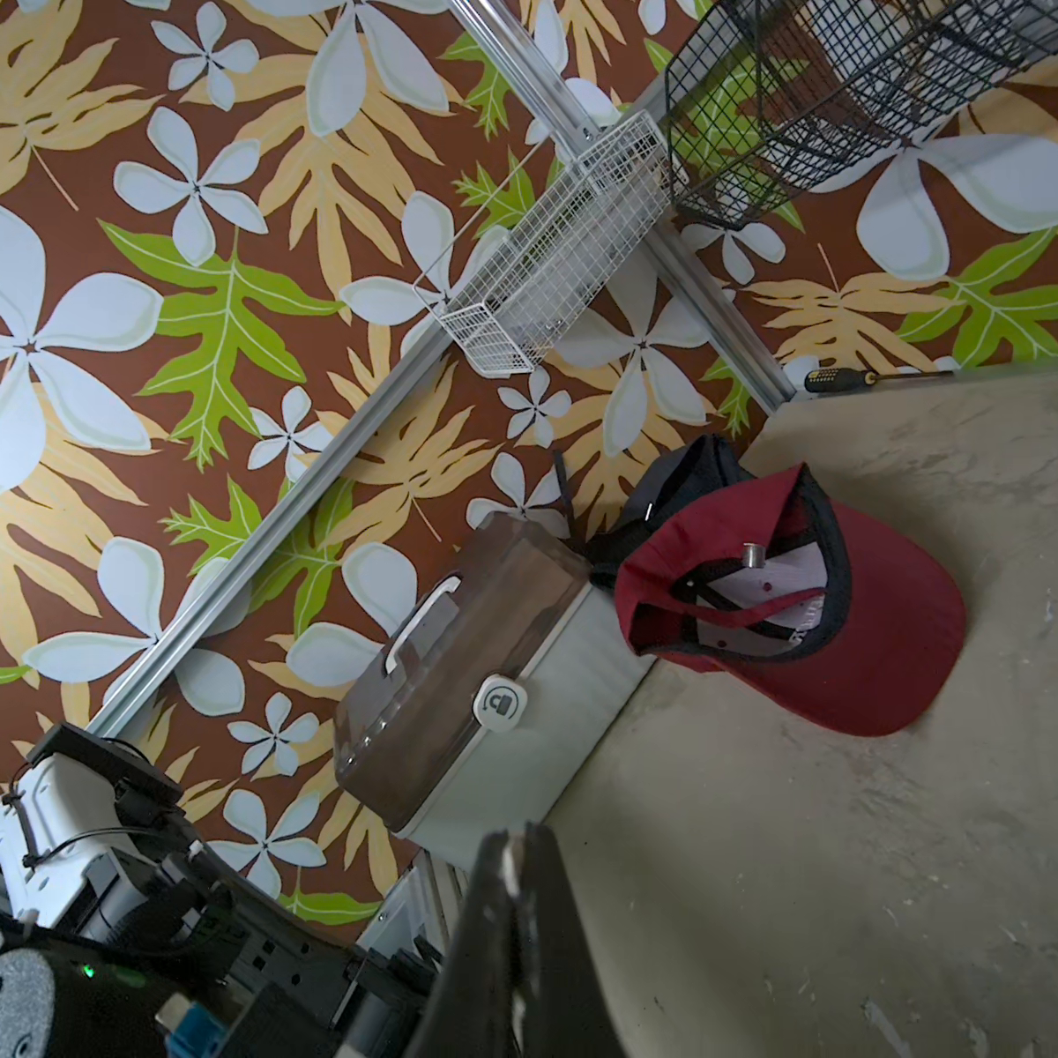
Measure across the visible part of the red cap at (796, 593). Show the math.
True size ≈ 16.1 cm
Edge pixels: (759, 689), (832, 504)
Size in pixels = √((832 - 759)² + (689 - 504)²) = 199 px
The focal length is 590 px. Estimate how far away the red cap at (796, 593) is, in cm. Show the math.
Depth = focal length × true size / size in pixels = 590 × 16.1 / 199 = 47.7 cm
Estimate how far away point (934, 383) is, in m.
0.628
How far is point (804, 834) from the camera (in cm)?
42.5
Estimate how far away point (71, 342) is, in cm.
62.1
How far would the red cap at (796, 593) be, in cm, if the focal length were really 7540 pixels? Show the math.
Depth = focal length × true size / size in pixels = 7540 × 16.1 / 199 = 610.0 cm
